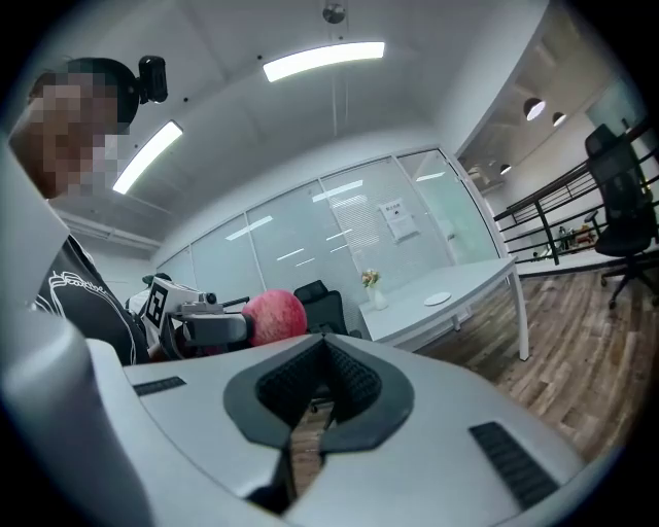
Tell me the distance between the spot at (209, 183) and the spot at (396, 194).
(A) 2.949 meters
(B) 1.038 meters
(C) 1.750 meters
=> (A) 2.949 meters
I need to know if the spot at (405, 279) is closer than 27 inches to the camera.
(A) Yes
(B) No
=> (B) No
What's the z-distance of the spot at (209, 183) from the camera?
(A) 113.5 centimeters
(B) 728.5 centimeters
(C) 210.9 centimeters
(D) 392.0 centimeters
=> (C) 210.9 centimeters
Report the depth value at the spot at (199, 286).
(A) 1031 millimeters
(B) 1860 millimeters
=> (B) 1860 millimeters
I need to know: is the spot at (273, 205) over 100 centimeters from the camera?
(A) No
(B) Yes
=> (B) Yes
